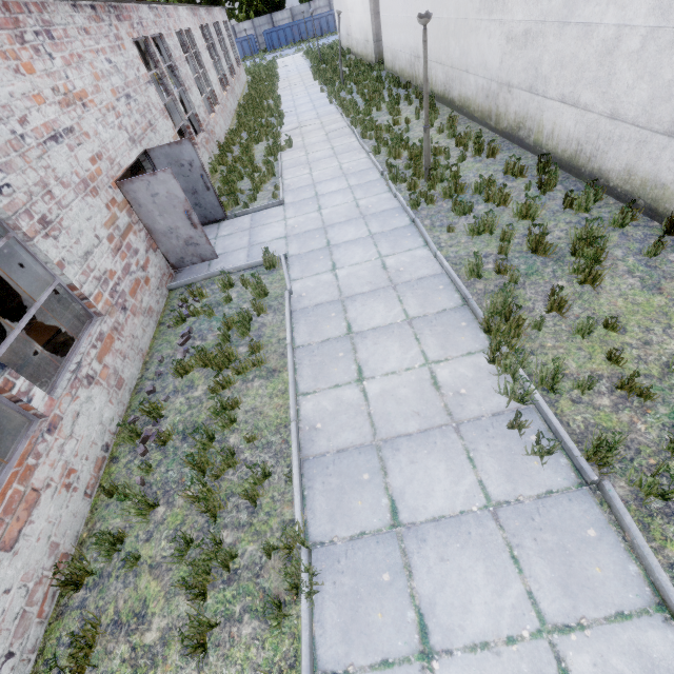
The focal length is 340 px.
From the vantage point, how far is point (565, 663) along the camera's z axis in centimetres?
267

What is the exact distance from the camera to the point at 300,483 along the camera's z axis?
4.03 metres

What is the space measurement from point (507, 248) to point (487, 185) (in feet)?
9.20

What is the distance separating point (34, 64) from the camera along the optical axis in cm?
546

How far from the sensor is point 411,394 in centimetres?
465

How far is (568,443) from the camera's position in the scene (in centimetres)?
366

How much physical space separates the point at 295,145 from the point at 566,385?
1366cm

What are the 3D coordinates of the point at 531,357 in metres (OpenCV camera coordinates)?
(2.69, 0.28, 4.66)

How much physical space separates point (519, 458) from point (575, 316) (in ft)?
8.29

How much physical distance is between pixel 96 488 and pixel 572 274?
7.91m

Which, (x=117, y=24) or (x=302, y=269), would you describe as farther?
(x=117, y=24)

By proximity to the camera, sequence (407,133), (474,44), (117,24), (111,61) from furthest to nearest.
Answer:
(407,133)
(474,44)
(117,24)
(111,61)

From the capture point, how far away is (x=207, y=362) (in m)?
5.78

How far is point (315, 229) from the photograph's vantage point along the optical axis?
28.1 ft

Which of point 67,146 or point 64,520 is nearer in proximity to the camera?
point 64,520

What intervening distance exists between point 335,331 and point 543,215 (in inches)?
197

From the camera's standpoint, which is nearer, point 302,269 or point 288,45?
point 302,269

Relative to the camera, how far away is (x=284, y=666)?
9.86 feet

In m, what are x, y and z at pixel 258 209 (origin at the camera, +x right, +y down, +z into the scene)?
(-2.33, -3.80, 10.01)

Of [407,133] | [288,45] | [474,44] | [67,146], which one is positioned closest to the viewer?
[67,146]

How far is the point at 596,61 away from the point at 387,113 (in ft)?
31.2

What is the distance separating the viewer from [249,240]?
888 centimetres

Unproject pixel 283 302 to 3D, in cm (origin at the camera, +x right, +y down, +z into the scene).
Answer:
(-106, -68, 670)
